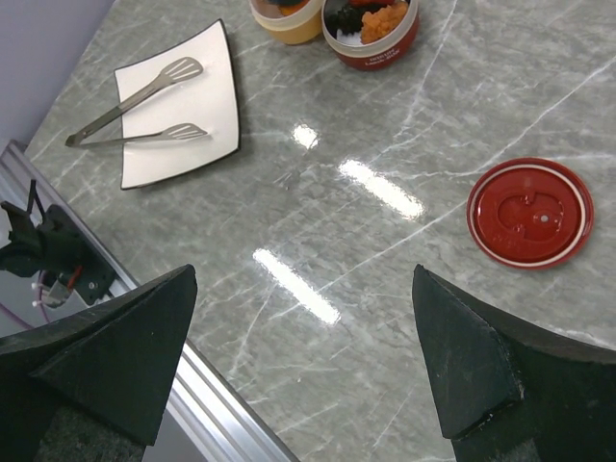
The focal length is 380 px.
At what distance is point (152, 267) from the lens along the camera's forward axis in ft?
1.884

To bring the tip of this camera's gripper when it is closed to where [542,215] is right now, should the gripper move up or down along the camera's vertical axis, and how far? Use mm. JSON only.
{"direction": "up", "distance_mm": 33}

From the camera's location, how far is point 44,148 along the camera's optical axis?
0.701 metres

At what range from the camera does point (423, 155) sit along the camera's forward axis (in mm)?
451

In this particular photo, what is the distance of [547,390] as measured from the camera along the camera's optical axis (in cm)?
6.2

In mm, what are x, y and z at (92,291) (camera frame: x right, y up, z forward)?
(-352, -99, 596)

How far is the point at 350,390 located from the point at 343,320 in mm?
81

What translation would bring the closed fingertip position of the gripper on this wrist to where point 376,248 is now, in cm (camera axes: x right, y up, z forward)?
(8.0, -0.5, 30.7)

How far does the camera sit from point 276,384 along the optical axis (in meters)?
0.479

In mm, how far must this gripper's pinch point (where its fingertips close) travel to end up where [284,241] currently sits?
353

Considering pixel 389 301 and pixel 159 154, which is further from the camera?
pixel 159 154

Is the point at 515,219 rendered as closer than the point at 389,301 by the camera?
Yes

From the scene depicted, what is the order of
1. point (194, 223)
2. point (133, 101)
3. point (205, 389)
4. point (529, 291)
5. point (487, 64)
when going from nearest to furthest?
point (529, 291), point (487, 64), point (205, 389), point (194, 223), point (133, 101)

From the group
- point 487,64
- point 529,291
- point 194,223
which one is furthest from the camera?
point 194,223

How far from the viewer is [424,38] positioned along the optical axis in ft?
1.540

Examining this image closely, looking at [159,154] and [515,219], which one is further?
[159,154]

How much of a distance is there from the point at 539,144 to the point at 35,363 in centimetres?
46.6

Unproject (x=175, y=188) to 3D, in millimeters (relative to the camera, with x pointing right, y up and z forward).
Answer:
(-213, 62, 577)

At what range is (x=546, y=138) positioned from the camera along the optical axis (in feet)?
1.338

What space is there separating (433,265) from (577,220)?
0.149 metres

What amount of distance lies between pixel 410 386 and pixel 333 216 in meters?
0.219

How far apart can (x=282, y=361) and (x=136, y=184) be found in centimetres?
34.4

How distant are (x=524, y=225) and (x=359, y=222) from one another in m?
0.181

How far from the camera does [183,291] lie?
0.447 feet

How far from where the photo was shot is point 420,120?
18.05 inches

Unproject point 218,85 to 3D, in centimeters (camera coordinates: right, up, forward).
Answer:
(-14.1, 21.2, 55.5)

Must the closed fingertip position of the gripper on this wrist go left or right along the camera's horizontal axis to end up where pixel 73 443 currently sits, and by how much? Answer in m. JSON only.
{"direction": "left", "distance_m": 0.045}
